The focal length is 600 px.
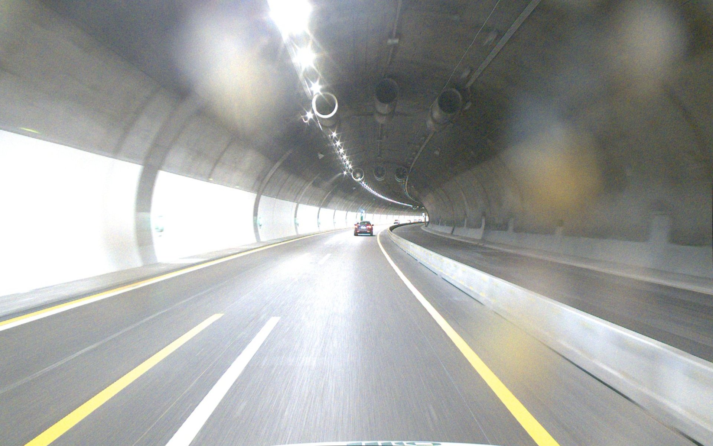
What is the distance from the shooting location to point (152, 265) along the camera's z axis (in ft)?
60.4

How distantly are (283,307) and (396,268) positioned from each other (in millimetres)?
8815

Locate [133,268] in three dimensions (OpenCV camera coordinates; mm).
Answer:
(-6729, 1374, 17632)

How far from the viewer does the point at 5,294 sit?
11.3 metres

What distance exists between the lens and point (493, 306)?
34.8 feet

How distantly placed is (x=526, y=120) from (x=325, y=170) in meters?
35.4

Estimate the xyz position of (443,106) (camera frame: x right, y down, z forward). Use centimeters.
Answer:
(415, -547, 3048)

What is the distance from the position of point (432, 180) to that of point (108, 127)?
58.2m

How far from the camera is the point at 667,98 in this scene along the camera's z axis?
1702 cm

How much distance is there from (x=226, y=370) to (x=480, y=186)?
43.4 m

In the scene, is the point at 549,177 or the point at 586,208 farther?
the point at 549,177

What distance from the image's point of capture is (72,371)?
5974 millimetres

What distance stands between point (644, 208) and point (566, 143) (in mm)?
5700

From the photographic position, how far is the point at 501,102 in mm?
27603

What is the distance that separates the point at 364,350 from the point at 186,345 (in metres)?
2.17

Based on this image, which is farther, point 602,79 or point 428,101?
point 428,101

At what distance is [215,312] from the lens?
9.77 meters

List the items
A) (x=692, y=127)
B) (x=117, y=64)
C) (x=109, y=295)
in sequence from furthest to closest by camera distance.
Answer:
(x=692, y=127)
(x=117, y=64)
(x=109, y=295)

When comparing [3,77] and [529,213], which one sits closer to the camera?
[3,77]

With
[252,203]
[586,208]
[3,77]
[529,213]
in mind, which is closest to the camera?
[3,77]

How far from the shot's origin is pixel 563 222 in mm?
29756

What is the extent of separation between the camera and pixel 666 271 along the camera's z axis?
17535 millimetres

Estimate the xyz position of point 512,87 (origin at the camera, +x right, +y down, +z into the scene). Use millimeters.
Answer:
(6309, -5265, 25203)
